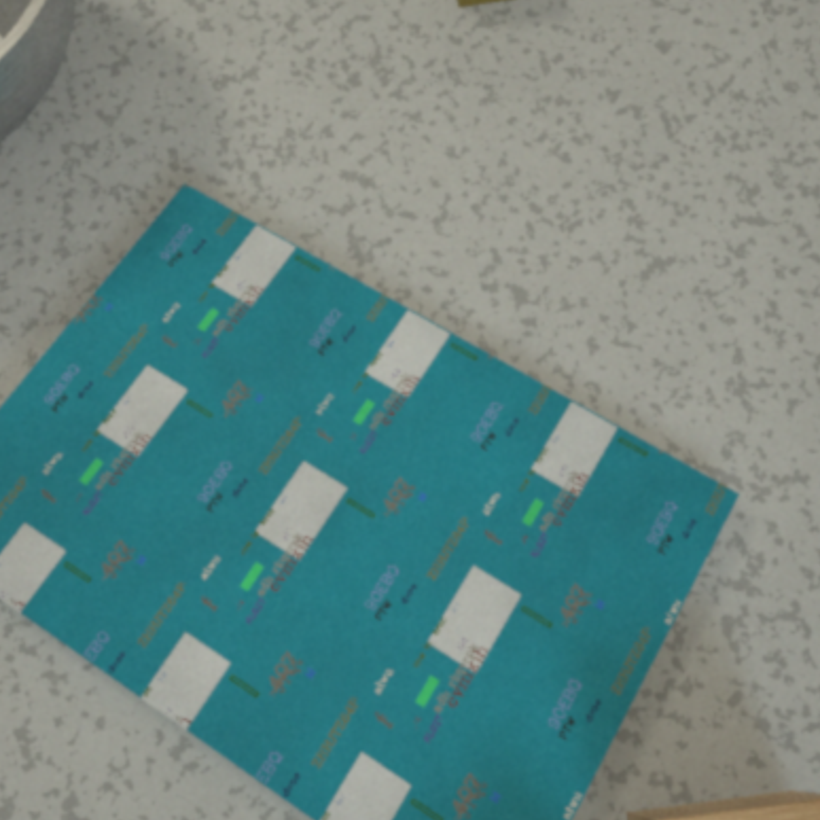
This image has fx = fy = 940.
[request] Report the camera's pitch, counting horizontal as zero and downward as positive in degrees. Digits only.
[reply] 70
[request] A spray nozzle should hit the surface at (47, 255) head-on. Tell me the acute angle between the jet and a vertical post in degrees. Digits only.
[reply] 0
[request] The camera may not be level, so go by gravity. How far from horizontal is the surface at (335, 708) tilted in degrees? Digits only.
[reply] 0
